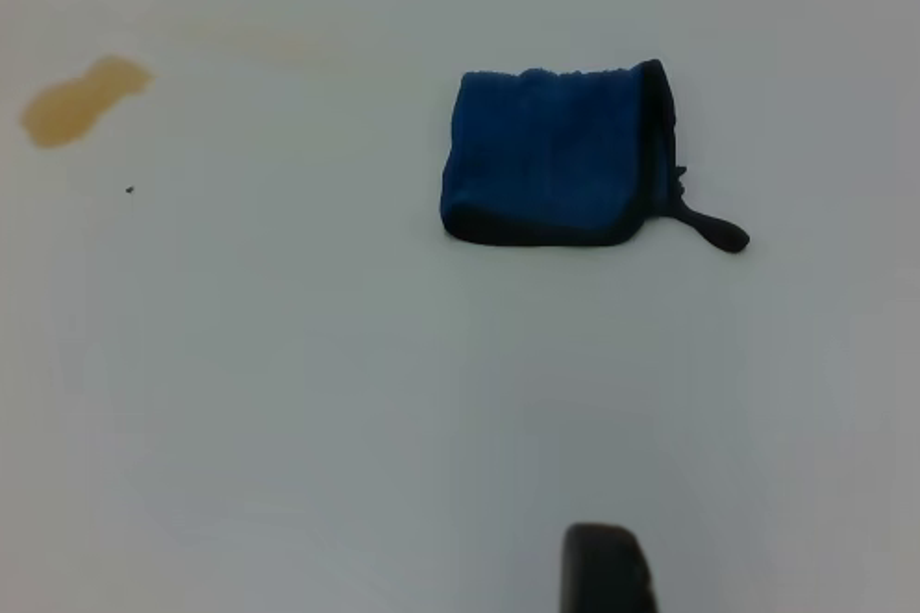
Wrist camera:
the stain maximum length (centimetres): 7.4
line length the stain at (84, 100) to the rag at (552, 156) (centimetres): 26.2
